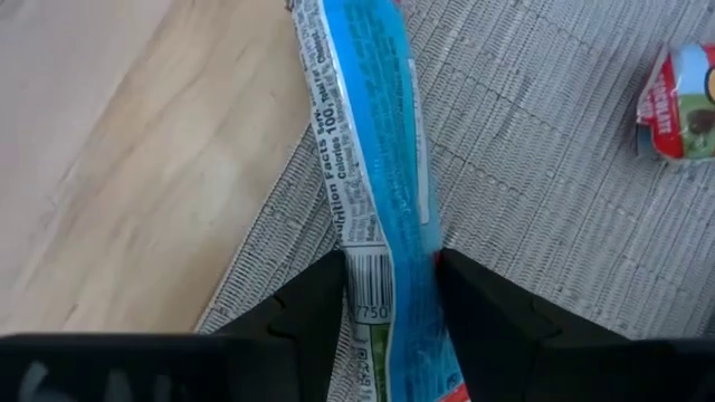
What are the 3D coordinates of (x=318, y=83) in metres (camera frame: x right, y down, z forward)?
(-0.011, -0.031, 0.092)

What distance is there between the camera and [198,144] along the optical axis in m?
0.113

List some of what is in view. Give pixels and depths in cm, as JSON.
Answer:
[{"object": "blue bar", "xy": [374, 168], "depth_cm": 9.0}]

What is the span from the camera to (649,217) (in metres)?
0.125

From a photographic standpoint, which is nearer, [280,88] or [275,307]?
[275,307]

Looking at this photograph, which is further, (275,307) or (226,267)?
(226,267)

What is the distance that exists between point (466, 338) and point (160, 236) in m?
0.093

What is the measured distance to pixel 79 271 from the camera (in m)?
0.109

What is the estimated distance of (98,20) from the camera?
0.362 feet

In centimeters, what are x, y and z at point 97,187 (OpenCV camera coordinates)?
(-8.0, -0.5, 11.0)

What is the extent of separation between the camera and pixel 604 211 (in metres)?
0.124

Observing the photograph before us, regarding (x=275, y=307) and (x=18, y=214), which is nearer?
(x=275, y=307)

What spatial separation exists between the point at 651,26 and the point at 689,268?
0.086m

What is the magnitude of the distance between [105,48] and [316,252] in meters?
0.091

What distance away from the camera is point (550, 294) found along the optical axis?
4.79 inches

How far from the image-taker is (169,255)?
11.1cm

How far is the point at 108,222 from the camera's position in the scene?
0.361ft

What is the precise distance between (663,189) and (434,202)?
0.089 m
